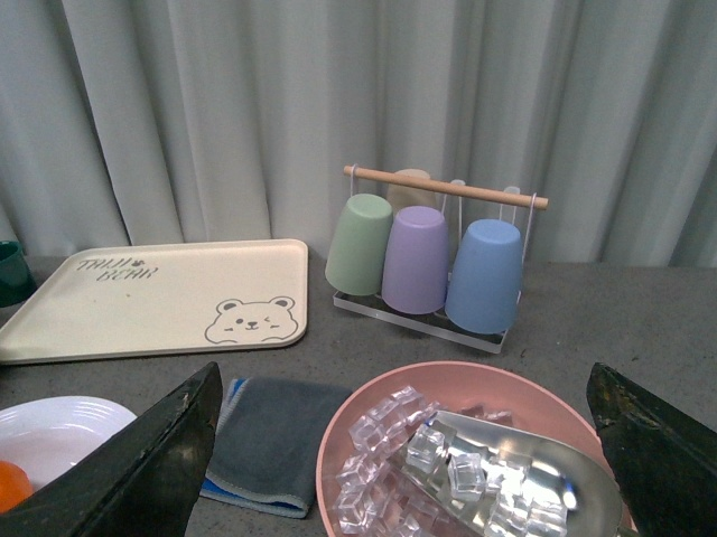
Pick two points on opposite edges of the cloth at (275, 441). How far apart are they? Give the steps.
True size ≈ 13.0 cm
Opposite edges: (259, 510), (290, 381)
Apparent size = √((290 - 259)² + (510 - 381)²) = 133 px
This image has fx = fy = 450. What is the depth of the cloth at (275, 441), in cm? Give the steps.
Distance = focal length × true size / apparent size = 450 × 13.0 / 133 = 44.0 cm
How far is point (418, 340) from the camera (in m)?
0.558
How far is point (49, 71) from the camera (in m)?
0.579
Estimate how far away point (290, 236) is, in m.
0.756
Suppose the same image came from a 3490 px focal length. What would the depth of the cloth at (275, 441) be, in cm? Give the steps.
Distance = focal length × true size / apparent size = 3490 × 13.0 / 133 = 341.1 cm
